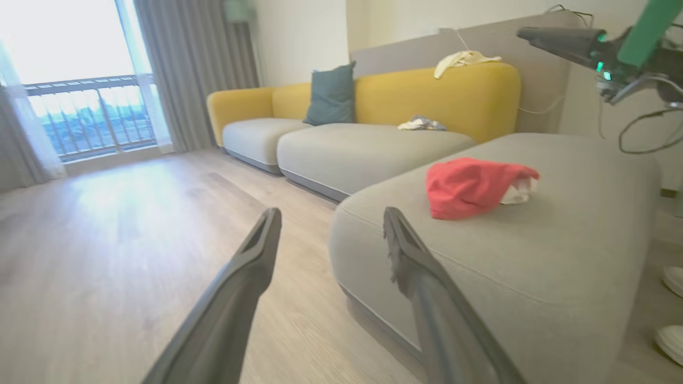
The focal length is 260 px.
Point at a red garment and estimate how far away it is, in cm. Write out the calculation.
Position in the image: (468, 182)
Opposite edges: (478, 160), (488, 211)
Span in the image = √((488 - 478)² + (211 - 160)²) = 52 px
True span ≈ 9.8 cm
Distance from the camera = focal length × true span / span in the image = 260 × 9.8 / 52 = 49.0 cm
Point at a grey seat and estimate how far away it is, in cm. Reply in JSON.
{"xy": [338, 158], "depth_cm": 131.1}
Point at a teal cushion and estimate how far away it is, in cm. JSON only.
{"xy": [333, 92], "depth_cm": 194.2}
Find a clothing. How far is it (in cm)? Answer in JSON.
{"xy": [468, 57], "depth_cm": 141.1}
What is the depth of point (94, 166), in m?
2.831
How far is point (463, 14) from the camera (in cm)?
174.3
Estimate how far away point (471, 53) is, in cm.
141.3
